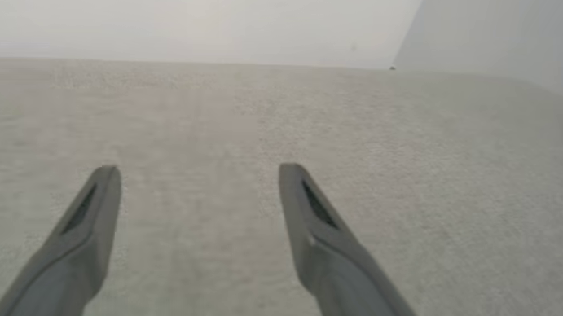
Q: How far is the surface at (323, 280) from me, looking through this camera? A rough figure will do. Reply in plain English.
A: It's roughly 83 millimetres from the lens.
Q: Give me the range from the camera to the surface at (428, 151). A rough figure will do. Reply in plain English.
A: 331 millimetres, roughly.
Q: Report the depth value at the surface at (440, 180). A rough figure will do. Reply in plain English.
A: The camera is 304 millimetres from the surface at (440, 180).
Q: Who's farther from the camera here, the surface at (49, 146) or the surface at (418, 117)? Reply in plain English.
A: That would be the surface at (418, 117).
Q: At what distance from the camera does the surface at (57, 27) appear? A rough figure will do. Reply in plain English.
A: 431 millimetres or so.
